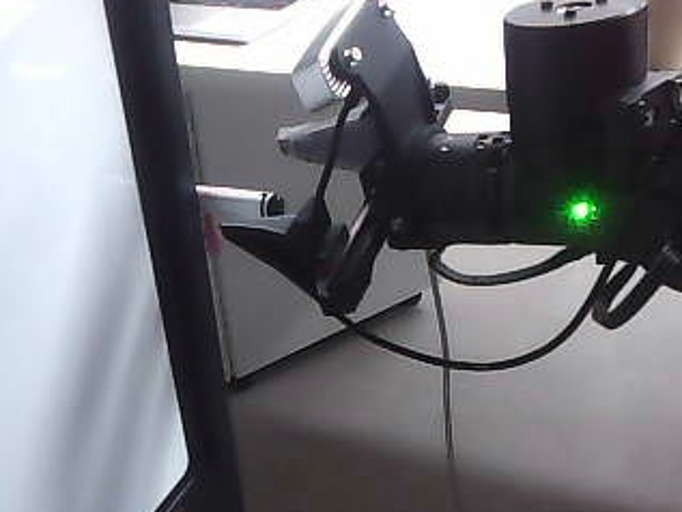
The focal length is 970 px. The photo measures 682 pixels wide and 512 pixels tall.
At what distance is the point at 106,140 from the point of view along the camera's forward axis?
1.620ft

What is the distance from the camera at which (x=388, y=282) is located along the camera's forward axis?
1.969 metres

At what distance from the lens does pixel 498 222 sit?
478 mm

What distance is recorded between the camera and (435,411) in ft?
5.642

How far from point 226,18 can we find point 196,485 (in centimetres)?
74.6

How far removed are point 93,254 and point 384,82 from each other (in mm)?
168

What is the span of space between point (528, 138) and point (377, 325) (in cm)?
153.4

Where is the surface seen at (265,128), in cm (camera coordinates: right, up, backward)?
(-12.3, 20.7, -160.4)

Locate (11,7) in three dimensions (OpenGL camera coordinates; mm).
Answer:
(-141, 106, -420)

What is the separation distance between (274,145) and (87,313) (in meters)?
1.151

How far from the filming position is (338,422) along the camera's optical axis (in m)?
1.710

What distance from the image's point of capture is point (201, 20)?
1.227 m

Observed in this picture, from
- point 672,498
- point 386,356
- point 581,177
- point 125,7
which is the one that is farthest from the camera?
point 386,356

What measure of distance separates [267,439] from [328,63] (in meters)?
1.302

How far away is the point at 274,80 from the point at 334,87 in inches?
24.67

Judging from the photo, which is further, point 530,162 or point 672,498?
point 672,498

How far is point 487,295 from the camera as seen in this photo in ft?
6.715

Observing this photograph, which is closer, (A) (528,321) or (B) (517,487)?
(B) (517,487)

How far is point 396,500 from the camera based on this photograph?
5.019 ft

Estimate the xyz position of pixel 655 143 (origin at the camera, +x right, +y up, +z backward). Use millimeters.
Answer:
(130, 46, -427)

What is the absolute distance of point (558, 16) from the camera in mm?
437

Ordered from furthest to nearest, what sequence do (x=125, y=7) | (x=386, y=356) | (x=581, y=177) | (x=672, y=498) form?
(x=386, y=356)
(x=672, y=498)
(x=125, y=7)
(x=581, y=177)

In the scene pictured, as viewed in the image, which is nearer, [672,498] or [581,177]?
[581,177]
